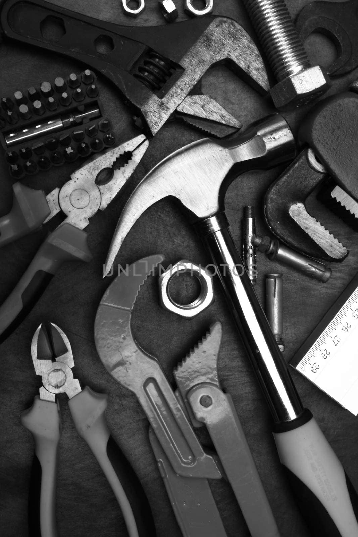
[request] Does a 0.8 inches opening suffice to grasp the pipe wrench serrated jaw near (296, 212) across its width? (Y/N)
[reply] N
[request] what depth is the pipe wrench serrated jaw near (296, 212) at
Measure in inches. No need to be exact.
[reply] 14 inches
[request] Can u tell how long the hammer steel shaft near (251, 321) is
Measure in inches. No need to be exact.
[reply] 5 inches
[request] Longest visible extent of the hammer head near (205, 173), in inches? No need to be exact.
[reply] 5 inches
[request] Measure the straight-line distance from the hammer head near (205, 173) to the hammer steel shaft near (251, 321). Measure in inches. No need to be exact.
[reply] 3 inches
